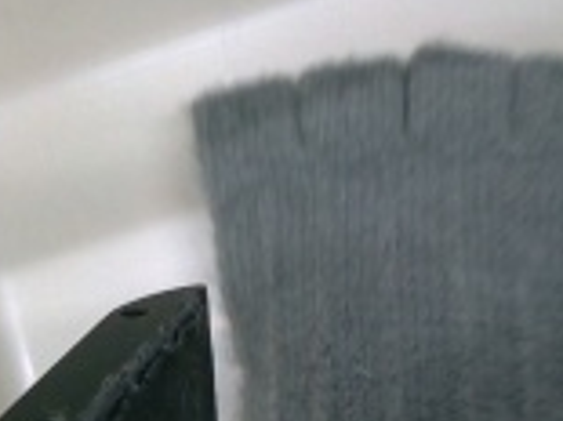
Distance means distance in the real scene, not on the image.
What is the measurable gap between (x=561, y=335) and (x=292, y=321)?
1.95 inches

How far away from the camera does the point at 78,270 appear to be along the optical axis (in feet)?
0.639

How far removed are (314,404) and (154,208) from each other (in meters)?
0.077

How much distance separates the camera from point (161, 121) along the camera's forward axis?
204mm

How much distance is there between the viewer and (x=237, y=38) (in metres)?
0.207

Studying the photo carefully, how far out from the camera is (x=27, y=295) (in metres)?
0.195

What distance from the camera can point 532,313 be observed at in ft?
0.451

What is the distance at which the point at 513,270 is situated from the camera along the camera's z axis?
0.462 ft

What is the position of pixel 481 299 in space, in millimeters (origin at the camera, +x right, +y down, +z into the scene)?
(36, 16, 138)

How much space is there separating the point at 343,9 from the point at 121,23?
0.054 metres

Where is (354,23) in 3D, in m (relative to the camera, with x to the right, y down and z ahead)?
(0.019, -0.047, 0.203)

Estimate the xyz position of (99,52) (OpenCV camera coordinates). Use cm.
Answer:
(-4.3, -3.8, 20.9)

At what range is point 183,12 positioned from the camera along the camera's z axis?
0.673 feet

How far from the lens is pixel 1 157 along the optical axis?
0.209 metres

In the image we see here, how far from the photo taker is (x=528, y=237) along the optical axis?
145 millimetres
